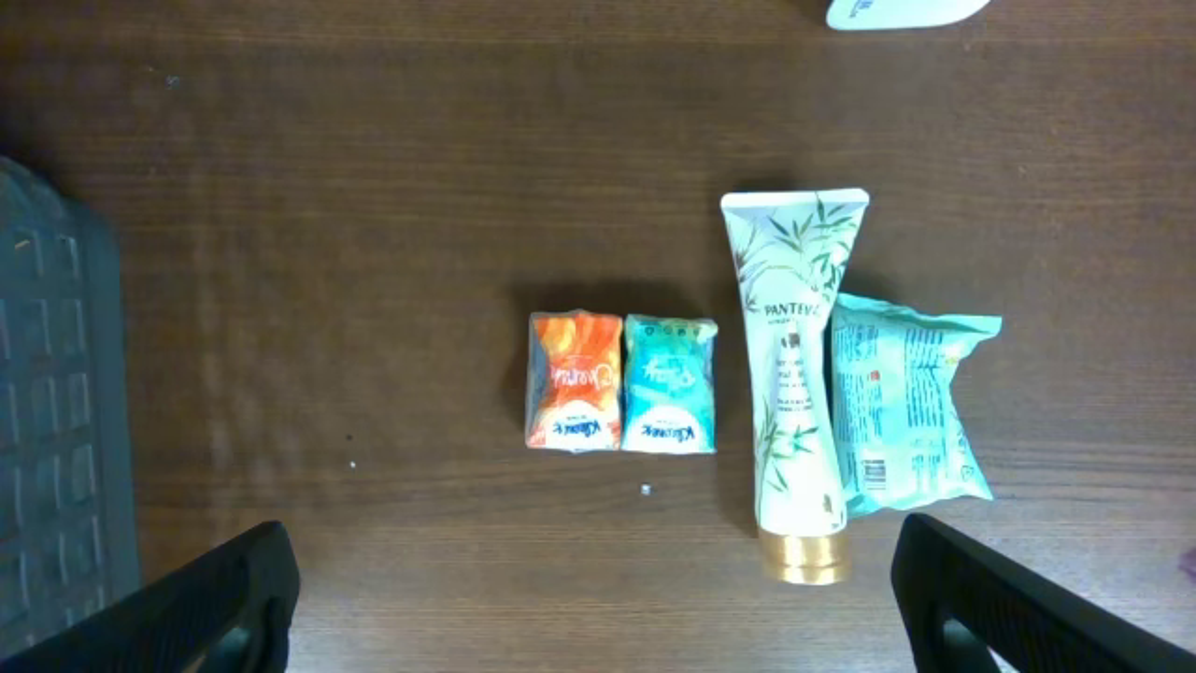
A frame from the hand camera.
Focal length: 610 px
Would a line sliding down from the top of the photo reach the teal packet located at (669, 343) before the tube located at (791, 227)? no
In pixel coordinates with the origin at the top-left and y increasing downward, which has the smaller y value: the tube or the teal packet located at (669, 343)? the tube
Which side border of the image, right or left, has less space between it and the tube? right
